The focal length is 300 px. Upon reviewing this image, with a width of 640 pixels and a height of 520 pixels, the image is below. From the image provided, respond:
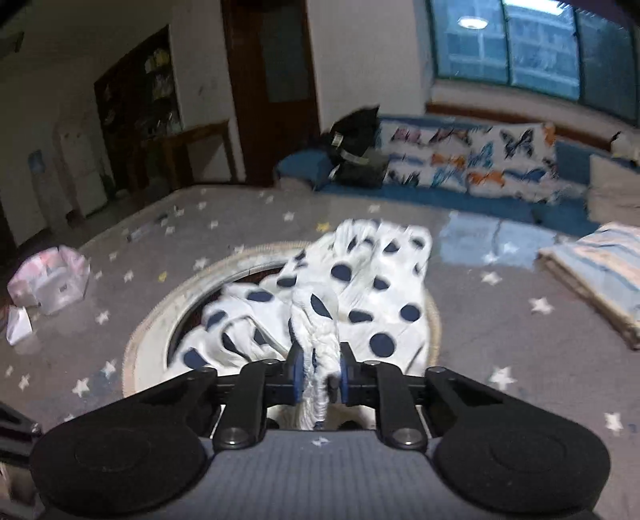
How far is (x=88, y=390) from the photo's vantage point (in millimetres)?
220

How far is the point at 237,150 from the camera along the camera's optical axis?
2770mm

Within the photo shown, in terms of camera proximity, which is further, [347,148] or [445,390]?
[347,148]

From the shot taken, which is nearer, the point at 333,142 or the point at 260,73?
the point at 333,142

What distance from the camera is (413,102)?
1.755m

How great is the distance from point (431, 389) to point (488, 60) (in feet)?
9.629

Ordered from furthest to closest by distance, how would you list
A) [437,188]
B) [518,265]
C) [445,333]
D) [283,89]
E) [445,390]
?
[283,89], [437,188], [518,265], [445,333], [445,390]

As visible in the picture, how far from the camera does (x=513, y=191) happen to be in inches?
54.02

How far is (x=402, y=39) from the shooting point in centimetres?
148.8

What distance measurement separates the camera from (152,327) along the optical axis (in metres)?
0.296

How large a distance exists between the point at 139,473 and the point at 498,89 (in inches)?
107.15

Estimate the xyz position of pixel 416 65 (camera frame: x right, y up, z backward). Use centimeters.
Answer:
(64.7, 142.7, -157.4)

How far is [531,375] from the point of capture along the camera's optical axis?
0.197 meters

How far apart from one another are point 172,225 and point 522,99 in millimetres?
2574

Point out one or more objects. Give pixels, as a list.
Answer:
- folded striped cloth (600, 272)

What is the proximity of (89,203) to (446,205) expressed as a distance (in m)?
4.846

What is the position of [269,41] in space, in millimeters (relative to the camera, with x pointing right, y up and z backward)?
(-492, 2211, -2130)

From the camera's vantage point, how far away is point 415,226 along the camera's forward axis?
0.434m
